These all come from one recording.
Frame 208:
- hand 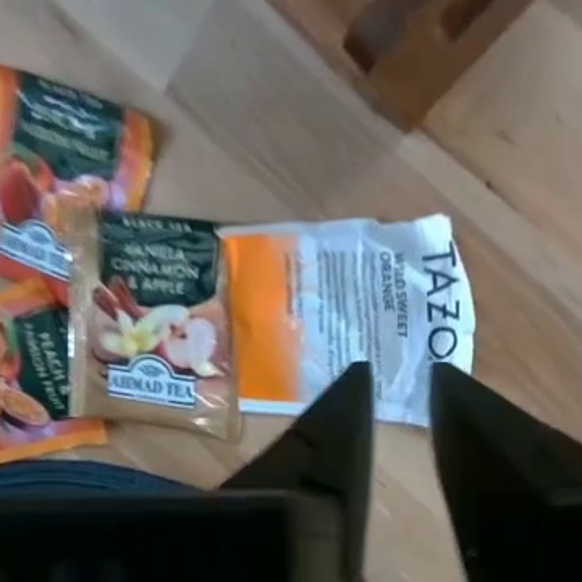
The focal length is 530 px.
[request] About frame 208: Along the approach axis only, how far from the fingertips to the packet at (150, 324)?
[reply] 6.5 cm.
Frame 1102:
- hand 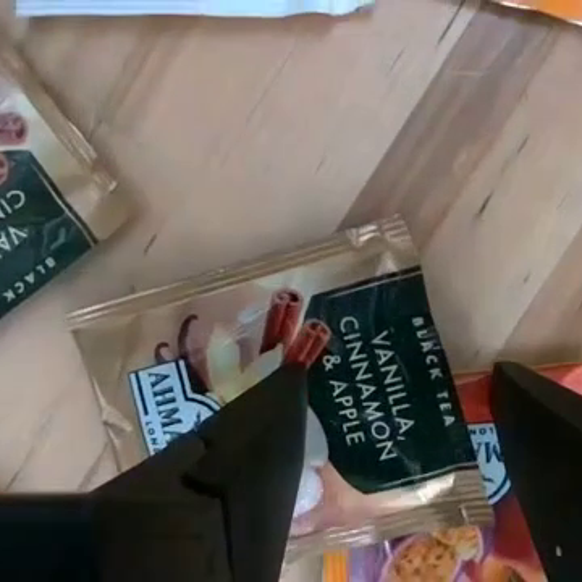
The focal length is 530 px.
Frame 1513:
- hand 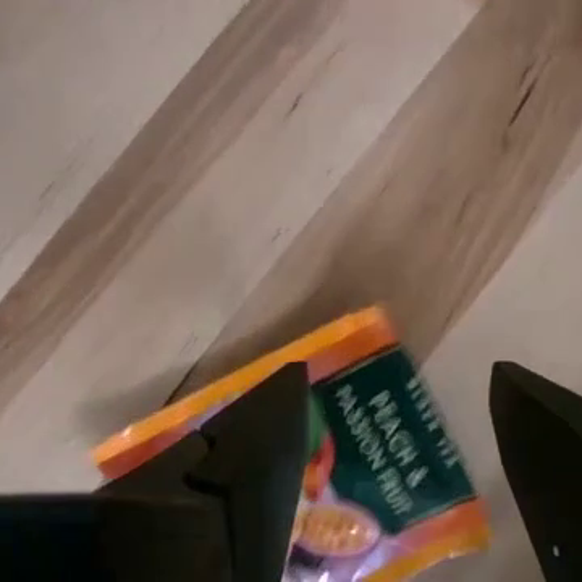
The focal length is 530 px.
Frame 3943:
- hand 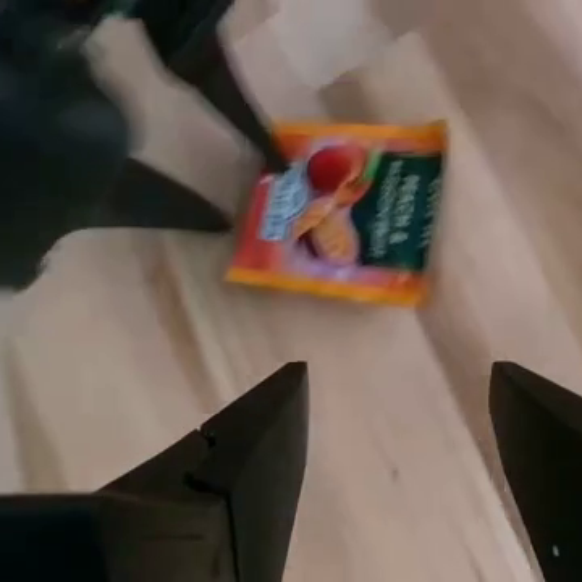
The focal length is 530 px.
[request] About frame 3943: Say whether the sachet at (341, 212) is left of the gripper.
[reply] Yes.
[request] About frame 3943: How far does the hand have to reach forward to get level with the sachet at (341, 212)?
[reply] 9.7 cm.
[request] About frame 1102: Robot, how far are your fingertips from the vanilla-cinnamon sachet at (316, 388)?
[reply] 1.9 cm.
